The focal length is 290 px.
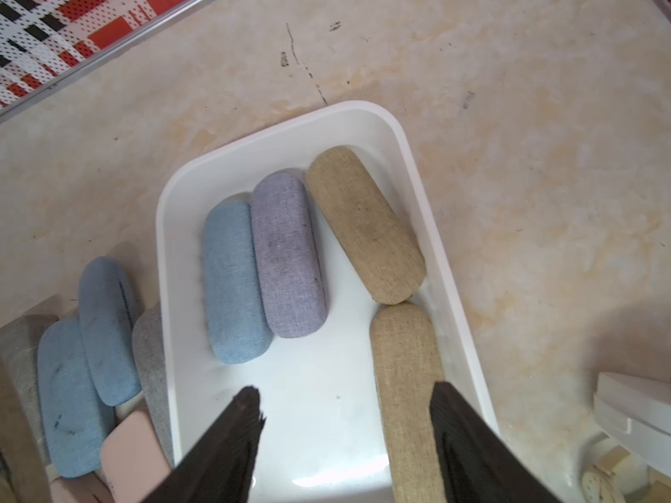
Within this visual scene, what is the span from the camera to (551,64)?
304 mm

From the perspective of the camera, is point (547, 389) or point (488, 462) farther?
point (547, 389)

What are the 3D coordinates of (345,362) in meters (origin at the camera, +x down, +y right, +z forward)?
(0.104, 0.011, 0.291)

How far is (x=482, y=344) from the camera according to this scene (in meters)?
0.271

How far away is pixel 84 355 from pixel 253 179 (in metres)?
0.279

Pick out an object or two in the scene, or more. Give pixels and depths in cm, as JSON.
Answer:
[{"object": "white tray", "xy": [268, 147], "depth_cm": 28.3}, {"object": "blue case", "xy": [232, 282], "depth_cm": 29.4}, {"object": "lavender case", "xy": [287, 255], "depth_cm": 28.4}]

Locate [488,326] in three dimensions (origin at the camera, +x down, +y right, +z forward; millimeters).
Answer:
(67, 147, 273)

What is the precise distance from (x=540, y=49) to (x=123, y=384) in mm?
569

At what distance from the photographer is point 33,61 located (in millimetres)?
458

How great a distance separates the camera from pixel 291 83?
0.377 m

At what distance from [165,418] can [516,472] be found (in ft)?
1.081

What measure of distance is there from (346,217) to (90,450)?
1.178 ft

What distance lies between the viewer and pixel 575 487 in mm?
237

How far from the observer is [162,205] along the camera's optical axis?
291 millimetres

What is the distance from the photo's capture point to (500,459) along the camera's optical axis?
0.209 feet

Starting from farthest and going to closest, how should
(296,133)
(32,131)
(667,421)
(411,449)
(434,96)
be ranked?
(32,131) → (434,96) → (296,133) → (411,449) → (667,421)

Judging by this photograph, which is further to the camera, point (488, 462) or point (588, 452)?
point (588, 452)

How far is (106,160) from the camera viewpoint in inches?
16.78
